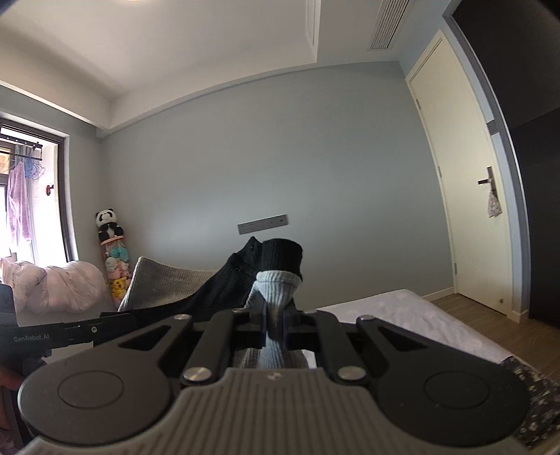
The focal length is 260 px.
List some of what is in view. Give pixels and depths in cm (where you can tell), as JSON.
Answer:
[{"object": "black cuff", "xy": [284, 256]}, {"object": "pink duvet", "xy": [60, 287], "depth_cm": 145.1}]

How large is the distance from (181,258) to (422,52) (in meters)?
2.80

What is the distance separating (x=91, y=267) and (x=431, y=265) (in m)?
2.98

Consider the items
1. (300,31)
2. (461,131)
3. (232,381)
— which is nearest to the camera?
(232,381)

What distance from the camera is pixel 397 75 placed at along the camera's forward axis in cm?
196.4

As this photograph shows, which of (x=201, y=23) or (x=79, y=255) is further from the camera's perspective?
(x=79, y=255)

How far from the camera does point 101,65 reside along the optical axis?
157.1cm

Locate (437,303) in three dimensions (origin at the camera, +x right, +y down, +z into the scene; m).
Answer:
(1.413, 0.595, 1.909)

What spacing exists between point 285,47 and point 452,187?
194.4 cm

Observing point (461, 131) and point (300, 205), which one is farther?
point (300, 205)

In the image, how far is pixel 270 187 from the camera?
7.110 feet

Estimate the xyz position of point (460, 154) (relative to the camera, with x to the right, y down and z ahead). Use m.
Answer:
(1.392, -0.610, 1.535)

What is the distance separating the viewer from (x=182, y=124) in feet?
7.34

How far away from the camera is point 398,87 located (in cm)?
197.1

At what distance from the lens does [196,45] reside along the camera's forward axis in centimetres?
178.6

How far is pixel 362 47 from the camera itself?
1776 millimetres

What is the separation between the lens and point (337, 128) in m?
2.08

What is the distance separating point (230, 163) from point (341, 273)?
52.29 inches
